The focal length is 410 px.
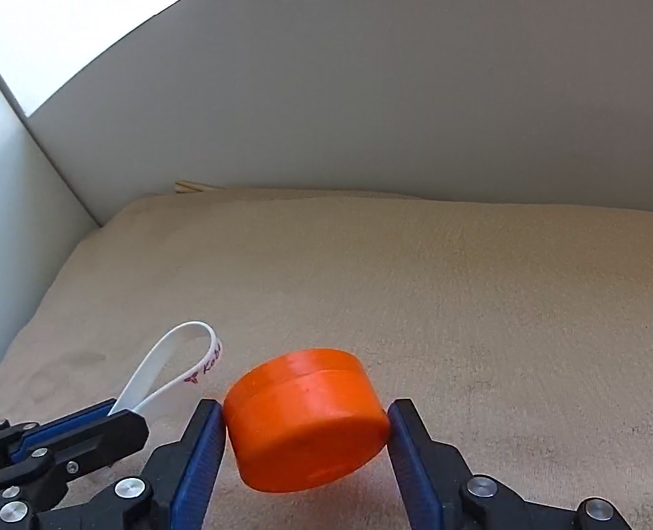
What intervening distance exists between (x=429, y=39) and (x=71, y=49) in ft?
1.74

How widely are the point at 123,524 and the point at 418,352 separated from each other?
13.2 centimetres

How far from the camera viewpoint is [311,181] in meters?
0.32

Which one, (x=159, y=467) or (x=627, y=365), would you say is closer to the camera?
(x=159, y=467)

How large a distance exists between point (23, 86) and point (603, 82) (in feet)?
2.01

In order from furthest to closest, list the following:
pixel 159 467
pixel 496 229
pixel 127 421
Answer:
pixel 496 229 → pixel 127 421 → pixel 159 467

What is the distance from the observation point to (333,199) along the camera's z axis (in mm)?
281

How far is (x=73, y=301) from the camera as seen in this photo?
0.34 meters

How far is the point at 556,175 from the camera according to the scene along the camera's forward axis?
21.5 centimetres

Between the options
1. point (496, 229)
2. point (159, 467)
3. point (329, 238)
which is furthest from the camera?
point (329, 238)

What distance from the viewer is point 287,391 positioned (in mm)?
102

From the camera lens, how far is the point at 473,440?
12.8cm

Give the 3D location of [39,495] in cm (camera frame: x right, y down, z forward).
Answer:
(-9.1, 7.1, 9.1)

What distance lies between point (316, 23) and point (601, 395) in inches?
9.58

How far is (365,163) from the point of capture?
0.28 meters

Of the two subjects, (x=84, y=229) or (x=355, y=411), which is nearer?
(x=355, y=411)

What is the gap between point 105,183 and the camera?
44.7cm

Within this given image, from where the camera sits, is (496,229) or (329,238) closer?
(496,229)

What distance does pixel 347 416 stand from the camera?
0.10m

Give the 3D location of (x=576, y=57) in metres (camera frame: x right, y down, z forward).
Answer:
(0.132, -0.113, 0.167)

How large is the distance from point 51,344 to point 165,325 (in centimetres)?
15.5

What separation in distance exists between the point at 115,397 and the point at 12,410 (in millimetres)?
144

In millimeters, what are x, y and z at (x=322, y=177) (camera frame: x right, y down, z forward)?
(-3, -67, 306)
